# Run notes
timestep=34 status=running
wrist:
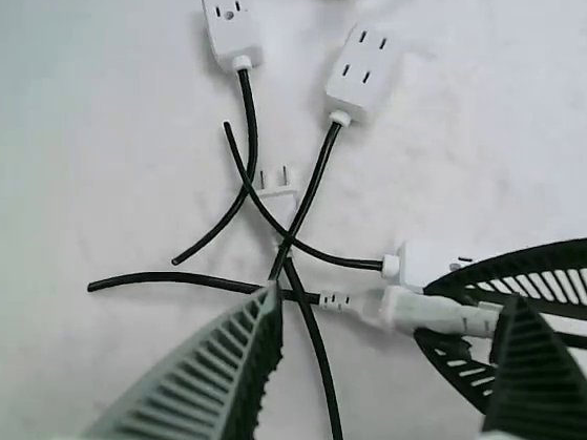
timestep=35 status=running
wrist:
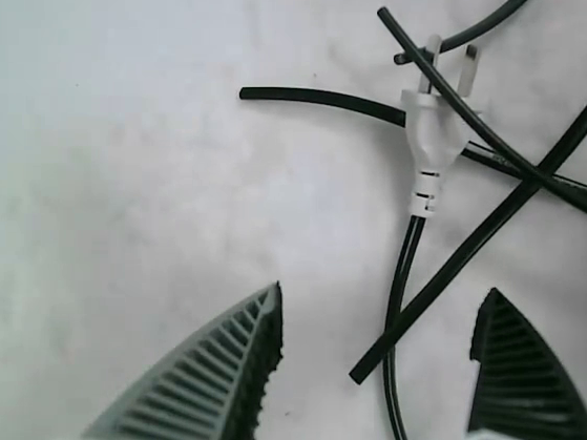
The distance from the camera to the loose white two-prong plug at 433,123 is 146 mm.
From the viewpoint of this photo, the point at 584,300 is 140 mm away.
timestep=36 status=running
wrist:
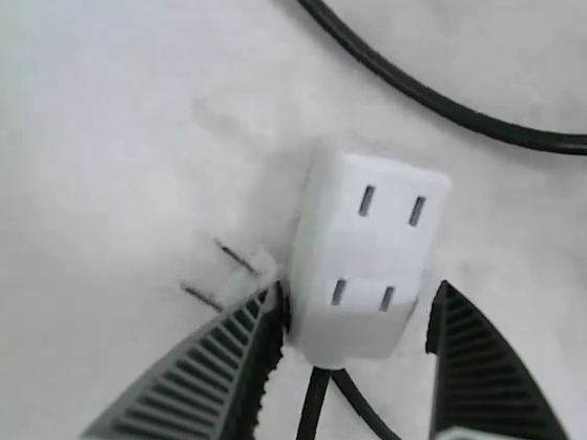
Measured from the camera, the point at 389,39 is 112 mm away.
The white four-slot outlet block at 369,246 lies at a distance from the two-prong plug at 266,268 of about 39 mm.
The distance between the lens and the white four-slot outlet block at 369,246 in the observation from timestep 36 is 112 mm.
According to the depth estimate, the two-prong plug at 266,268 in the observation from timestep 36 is 140 mm from the camera.
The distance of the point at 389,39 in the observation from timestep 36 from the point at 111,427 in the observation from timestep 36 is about 99 mm.
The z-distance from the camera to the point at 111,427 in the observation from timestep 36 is 81 mm.
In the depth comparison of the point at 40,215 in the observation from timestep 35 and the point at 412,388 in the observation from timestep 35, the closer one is the point at 412,388 in the observation from timestep 35.
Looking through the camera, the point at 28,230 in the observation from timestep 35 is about 194 mm away.
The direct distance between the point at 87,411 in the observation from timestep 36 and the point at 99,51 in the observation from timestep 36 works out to 116 mm.
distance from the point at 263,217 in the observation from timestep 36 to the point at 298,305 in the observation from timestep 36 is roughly 27 mm
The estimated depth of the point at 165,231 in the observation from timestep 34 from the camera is 252 mm.
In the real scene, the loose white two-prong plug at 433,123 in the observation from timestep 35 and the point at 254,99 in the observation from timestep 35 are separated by 67 mm, point to point.
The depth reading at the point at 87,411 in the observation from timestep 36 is 163 mm.
